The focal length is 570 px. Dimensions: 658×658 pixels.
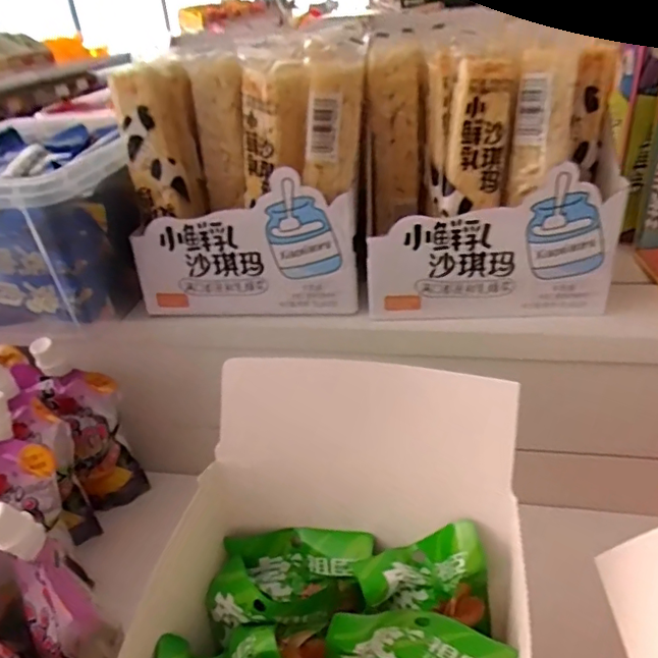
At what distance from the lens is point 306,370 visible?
29.9cm

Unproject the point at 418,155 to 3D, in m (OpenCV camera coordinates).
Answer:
(0.064, -0.125, 0.414)

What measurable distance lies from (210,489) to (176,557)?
3.9 centimetres

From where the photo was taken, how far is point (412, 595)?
12.07 inches

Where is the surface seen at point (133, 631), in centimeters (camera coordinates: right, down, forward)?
(-9.5, 14.6, 27.9)

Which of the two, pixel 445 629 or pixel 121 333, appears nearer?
pixel 445 629

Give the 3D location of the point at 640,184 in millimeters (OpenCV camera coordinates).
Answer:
(246, -114, 454)

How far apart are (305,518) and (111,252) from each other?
221 millimetres

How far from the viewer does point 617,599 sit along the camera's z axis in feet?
0.902

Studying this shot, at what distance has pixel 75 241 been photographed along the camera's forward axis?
1.190 feet

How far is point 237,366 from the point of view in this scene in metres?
0.300

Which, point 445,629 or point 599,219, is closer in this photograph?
point 445,629

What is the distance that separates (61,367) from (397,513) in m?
0.248

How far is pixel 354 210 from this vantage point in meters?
0.380

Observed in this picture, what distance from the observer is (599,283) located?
1.207 feet

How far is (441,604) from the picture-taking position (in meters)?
0.310

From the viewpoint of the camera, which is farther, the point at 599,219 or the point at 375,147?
the point at 375,147

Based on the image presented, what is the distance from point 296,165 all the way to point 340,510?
22.1cm

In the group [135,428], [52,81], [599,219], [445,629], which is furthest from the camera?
[52,81]

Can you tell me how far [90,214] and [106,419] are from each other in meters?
0.154

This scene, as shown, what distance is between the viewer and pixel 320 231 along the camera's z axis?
375mm

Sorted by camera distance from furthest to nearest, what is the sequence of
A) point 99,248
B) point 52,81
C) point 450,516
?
point 52,81, point 99,248, point 450,516

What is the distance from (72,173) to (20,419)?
17.6cm
